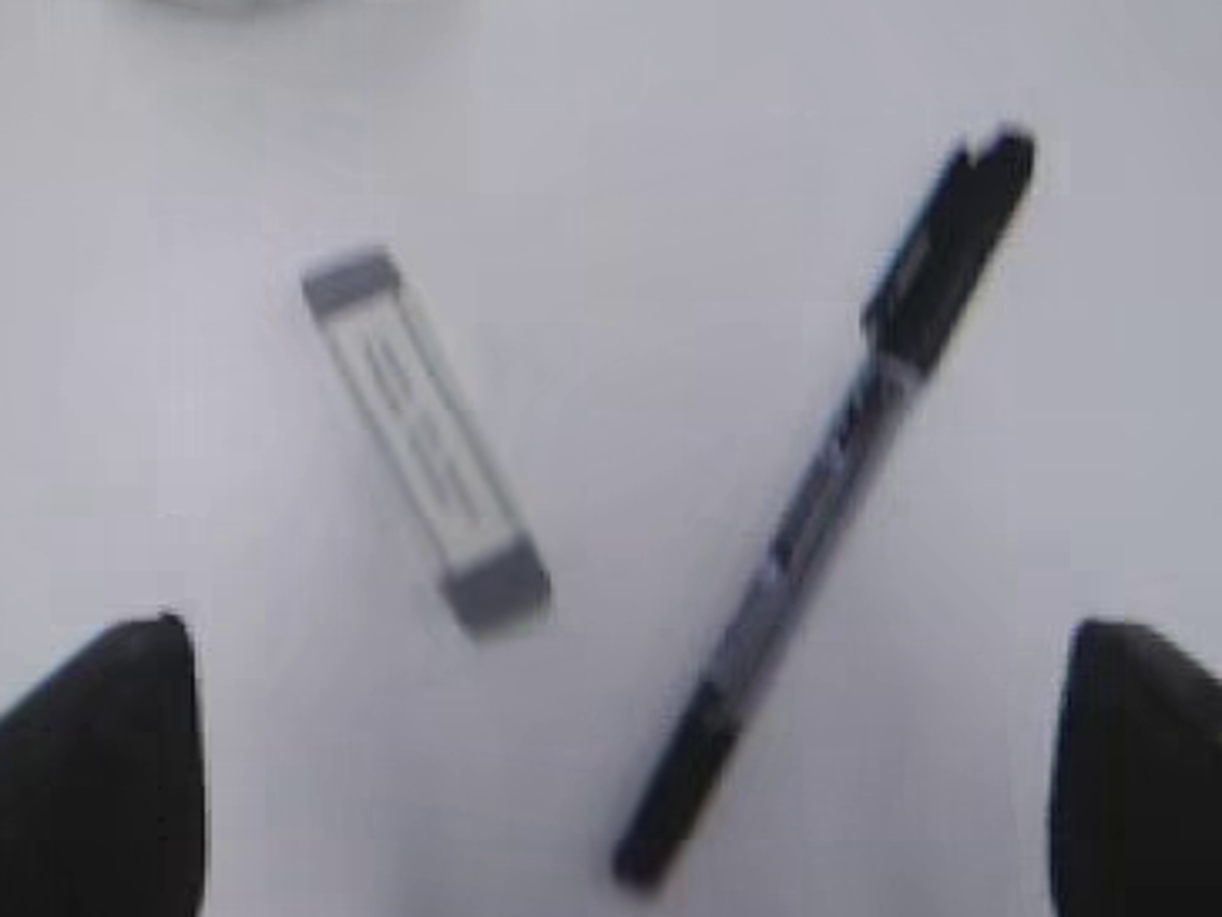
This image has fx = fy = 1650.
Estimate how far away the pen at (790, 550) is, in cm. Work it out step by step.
Real size ≈ 13.2 cm
Edges: (621, 882), (1005, 132)
Size in pixels = sqrt((1005 - 621)^2 + (882 - 132)^2) = 843 px
Distance from the camera = focal length * real size / size in pixels = 1650 * 13.2 / 843 = 25.8 cm
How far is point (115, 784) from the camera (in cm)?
10.1
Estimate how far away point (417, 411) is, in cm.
25.1
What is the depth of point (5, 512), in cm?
25.3
